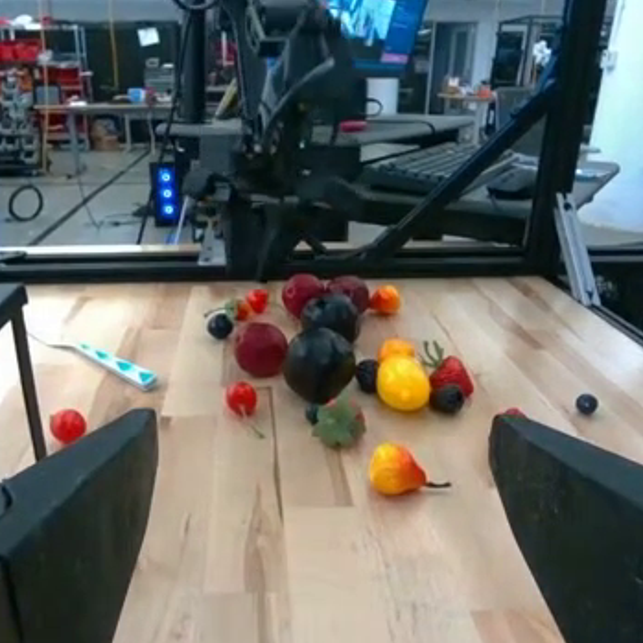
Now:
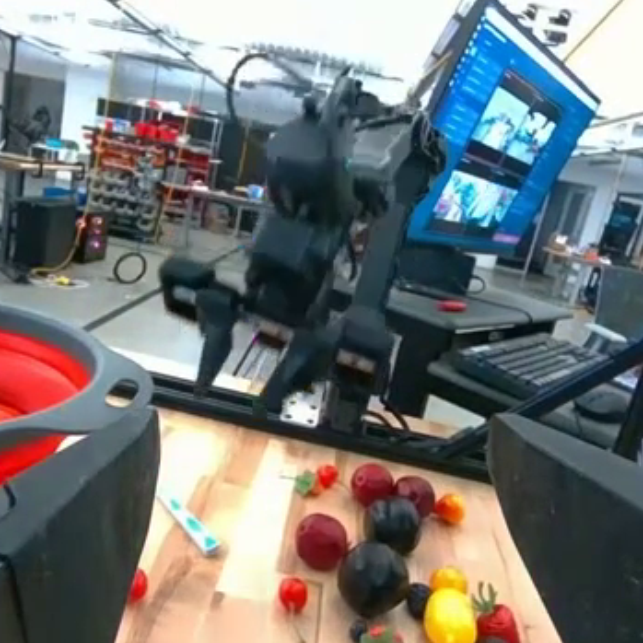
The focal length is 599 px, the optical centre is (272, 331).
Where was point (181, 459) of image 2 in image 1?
[104, 321]
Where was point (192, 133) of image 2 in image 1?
[53, 47]
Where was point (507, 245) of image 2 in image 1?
[396, 66]
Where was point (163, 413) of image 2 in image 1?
[73, 287]
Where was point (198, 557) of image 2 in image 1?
[136, 394]
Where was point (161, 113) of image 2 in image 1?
[12, 31]
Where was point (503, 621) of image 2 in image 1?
[454, 369]
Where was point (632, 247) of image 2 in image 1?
[522, 75]
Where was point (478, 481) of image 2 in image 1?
[410, 279]
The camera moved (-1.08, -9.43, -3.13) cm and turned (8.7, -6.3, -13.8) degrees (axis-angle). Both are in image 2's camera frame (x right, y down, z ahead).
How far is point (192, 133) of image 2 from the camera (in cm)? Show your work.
Match in image 1: (53, 47)
Lens distortion: small
Corrected for the turn = (53, 47) rotated by (-8.7, 6.3, 13.8) degrees = (192, 125)
Shift in y = 125 - 133 = -8 px, too small to triangulate
Estimated depth: about 463.9 cm
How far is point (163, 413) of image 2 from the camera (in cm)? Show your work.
Match in image 1: (73, 287)
Lens distortion: small
Corrected for the turn = (73, 287) rotated by (-8.7, 6.3, 13.8) degrees = (149, 340)
Shift in y = 340 - 413 = -73 px
Pixels from centre = 340 - 331 = 9 px
Depth = (focal length * move down - pixels from centre * move ahead) / shift = (599 * (-9.43) - 9 * (-3.13)) / (-73) = (-5648.57 - (-28.17)) / (-73) = -5620.4 / (-73) = 77.0 cm
